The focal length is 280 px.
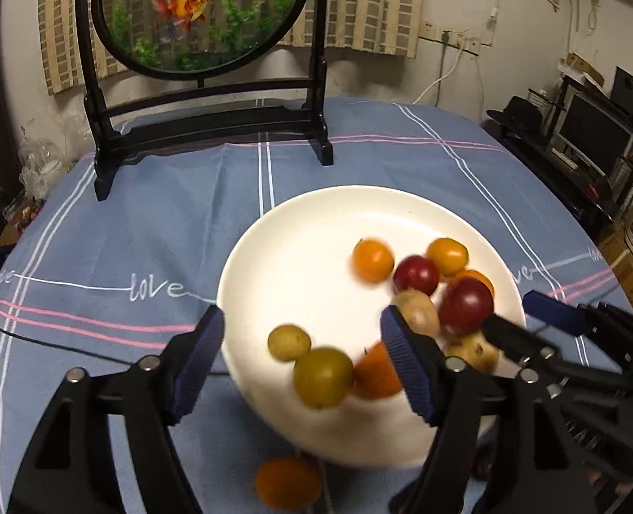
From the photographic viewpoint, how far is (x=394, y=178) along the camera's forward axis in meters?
0.351

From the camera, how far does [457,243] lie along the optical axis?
0.727 ft

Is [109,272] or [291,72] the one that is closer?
[109,272]

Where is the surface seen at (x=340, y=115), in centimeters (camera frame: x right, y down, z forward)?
(4.8, -26.9, 47.7)

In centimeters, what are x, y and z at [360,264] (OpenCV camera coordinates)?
(3.5, 0.6, 21.9)

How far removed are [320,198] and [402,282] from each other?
0.380 feet

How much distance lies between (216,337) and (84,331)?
0.584 ft

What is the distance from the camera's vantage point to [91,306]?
0.191 meters

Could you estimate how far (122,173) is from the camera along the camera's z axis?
33.0cm

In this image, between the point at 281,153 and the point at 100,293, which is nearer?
the point at 100,293

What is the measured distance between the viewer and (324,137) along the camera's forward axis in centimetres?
36.9

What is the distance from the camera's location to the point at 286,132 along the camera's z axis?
0.436 m

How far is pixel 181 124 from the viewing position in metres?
0.339

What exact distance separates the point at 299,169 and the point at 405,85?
89.9 centimetres

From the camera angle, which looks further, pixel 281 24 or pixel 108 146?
pixel 108 146

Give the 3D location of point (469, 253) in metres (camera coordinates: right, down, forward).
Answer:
(0.154, -0.001, 0.248)

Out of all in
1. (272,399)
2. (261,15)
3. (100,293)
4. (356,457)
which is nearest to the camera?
(356,457)

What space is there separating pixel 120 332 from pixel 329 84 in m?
1.041

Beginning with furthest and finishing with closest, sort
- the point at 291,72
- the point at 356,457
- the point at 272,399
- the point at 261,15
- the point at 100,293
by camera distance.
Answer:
the point at 291,72
the point at 261,15
the point at 100,293
the point at 272,399
the point at 356,457

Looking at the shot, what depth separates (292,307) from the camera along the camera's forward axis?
21.5 centimetres

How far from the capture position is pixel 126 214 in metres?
0.274

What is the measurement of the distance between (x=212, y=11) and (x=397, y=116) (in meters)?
0.395

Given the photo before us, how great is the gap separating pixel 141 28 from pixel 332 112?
38.0cm
